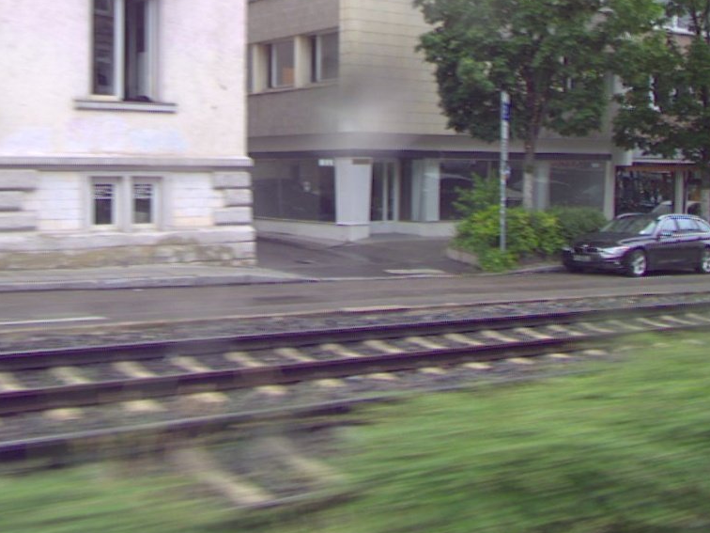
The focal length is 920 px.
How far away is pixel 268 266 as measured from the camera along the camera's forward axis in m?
18.7

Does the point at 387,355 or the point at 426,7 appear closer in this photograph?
the point at 387,355

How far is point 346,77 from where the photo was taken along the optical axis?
25791 mm

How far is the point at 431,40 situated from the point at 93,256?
10.5 meters

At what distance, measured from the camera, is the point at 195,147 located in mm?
18831

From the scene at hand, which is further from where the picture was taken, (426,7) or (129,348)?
(426,7)

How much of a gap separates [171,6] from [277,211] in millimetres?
11721

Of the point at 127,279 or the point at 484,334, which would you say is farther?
the point at 127,279

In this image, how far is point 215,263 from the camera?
1790 centimetres

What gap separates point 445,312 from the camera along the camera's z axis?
39.7 ft

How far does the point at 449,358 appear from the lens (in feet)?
31.4

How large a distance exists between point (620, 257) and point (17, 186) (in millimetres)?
13853

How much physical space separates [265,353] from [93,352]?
1729 mm

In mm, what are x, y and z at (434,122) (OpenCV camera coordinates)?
(2262, -4121, 28099)

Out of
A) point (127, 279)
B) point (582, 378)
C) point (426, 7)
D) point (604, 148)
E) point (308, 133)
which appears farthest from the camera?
point (604, 148)

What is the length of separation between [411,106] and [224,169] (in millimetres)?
9565

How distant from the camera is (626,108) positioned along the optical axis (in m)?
29.8

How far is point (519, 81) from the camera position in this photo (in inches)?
975

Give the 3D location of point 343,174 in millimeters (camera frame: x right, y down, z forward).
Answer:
(-407, -2546, 26852)

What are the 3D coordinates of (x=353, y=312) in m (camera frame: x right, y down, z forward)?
(-0.06, 0.54, 11.78)

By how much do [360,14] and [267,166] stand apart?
7.96 m

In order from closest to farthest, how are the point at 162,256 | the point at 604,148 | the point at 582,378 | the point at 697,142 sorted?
the point at 582,378 < the point at 162,256 < the point at 697,142 < the point at 604,148

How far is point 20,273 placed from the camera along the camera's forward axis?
1509 centimetres
